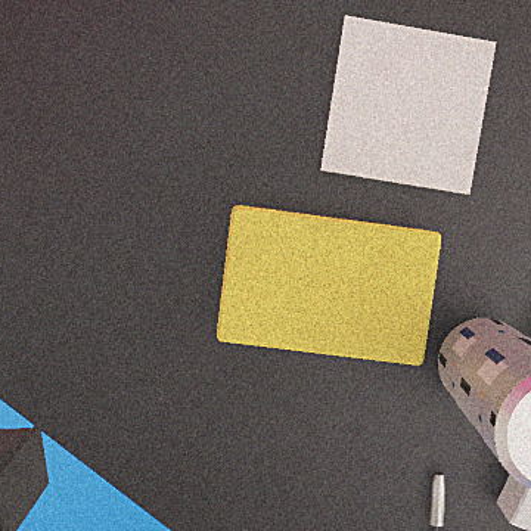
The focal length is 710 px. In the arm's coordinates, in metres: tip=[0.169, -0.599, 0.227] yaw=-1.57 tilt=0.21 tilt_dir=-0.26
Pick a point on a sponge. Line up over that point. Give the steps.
Sponge: at (328, 285)
Spot straight below the gripper: (319, 278)
Error right in the image ≈ 0.005 m
Error up in the image ≈ -0.004 m
Image right, in the arm's axes = (cos(yaw), sin(yaw)) = (cos(-1.57), sin(-1.57)) = (0.001, -1.000)
Image up, in the arm's axes = (-sin(yaw), cos(yaw)) = (1.000, 0.001)
Move = error right * image right + error up * image up = 0.005 * (0.001, -1.000) + (-0.004) * (1.000, 0.001) = (-0.004, -0.005) m
New position = tip + move = (0.169, -0.599) + (-0.004, -0.005) = (0.165, -0.604) m
Length of the move = sqrt((-0.004)^2 + (-0.005)^2) = 0.006 m
Already lined up (within 0.02 m)? 0.006 < 0.02, so yes
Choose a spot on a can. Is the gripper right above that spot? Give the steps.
Can: at (530, 406)
Spot straight below the gripper: (319, 278)
Error right in the image ≈ 0.082 m
Error up in the image ≈ -0.042 m
Image right, in the arm's axes = (cos(yaw), sin(yaw)) = (cos(-1.57), sin(-1.57)) = (0.001, -1.000)
Image up, in the arm's axes = (-sin(yaw), cos(yaw)) = (1.000, 0.001)
Move = error right * image right + error up * image up = 0.082 * (0.001, -1.000) + (-0.042) * (1.000, 0.001) = (-0.042, -0.082) m
New position = tip + move = (0.169, -0.599) + (-0.042, -0.082) = (0.127, -0.681) m
Length of the move = sqrt((-0.042)^2 + (-0.082)^2) = 0.092 m
Lined up (within 0.02 m)? 0.092 >= 0.02, so no
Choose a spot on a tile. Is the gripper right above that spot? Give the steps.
Tile: at (407, 105)
Spot straight below the gripper: (319, 278)
Error right in the image ≈ 0.051 m
Error up in the image ≈ 0.094 m
Image right, in the arm's axes = (cos(yaw), sin(yaw)) = (cos(-1.57), sin(-1.57)) = (0.001, -1.000)
Image up, in the arm's axes = (-sin(yaw), cos(yaw)) = (1.000, 0.001)
Move = error right * image right + error up * image up = 0.051 * (0.001, -1.000) + 0.094 * (1.000, 0.001) = (0.094, -0.051) m
New position = tip + move = (0.169, -0.599) + (0.094, -0.051) = (0.263, -0.650) m
Length of the move = sqrt(0.094^2 + (-0.051)^2) = 0.107 m
Lined up (within 0.02 m)? 0.107 >= 0.02, so no
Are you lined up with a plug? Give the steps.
Plug: at (437, 500)
Spot straight below the gripper: (319, 278)
Error right in the image ≈ 0.068 m
Error up in the image ≈ -0.136 m
Image right, in the arm's axes = (cos(yaw), sin(yaw)) = (cos(-1.57), sin(-1.57)) = (0.001, -1.000)
Image up, in the arm's axes = (-sin(yaw), cos(yaw)) = (1.000, 0.001)
Move = error right * image right + error up * image up = 0.068 * (0.001, -1.000) + (-0.136) * (1.000, 0.001) = (-0.136, -0.068) m
New position = tip + move = (0.169, -0.599) + (-0.136, -0.068) = (0.033, -0.667) m
Length of the move = sqrt((-0.136)^2 + (-0.068)^2) = 0.152 m
Lined up (within 0.02 m)? 0.152 >= 0.02, so no
